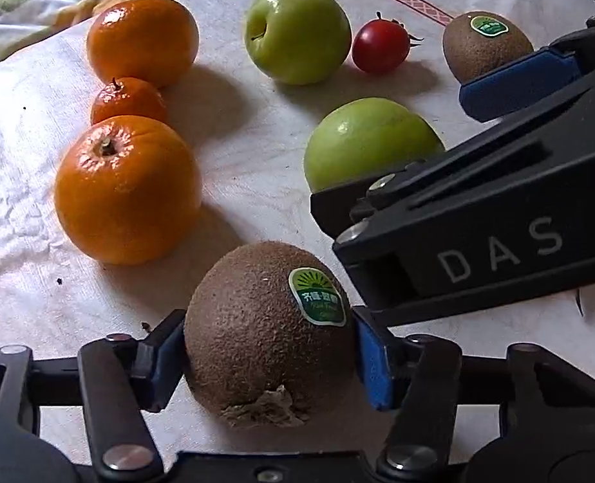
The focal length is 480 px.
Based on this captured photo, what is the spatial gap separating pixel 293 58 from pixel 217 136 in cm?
5.4

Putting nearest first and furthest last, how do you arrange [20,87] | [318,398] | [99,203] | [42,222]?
[318,398] → [99,203] → [42,222] → [20,87]

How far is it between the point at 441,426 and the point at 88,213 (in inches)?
5.23

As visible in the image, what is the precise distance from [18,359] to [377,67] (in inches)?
8.80

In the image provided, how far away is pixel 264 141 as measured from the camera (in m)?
0.223

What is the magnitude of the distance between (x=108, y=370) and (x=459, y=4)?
1.087 feet

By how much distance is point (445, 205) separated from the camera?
73mm

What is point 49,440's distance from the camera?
13.8 centimetres

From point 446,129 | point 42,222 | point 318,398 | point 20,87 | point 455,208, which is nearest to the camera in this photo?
point 455,208

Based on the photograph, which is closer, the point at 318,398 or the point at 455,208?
the point at 455,208

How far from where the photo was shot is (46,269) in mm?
179

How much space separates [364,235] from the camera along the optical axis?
86 millimetres

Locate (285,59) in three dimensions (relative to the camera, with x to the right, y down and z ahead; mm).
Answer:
(-5, -89, 223)

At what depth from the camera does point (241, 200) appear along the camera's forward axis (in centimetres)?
20.2

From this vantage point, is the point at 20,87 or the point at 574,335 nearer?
the point at 574,335

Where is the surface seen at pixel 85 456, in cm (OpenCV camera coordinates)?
(-6.8, 7.2, 13.6)

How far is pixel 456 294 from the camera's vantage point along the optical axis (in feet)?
0.264

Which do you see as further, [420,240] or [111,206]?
[111,206]

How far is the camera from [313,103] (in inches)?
9.42

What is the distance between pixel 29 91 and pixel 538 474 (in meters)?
0.305

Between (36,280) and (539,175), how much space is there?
0.601 ft

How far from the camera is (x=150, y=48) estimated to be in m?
0.216

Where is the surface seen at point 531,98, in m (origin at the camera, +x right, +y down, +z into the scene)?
(0.094, -0.055, 0.169)
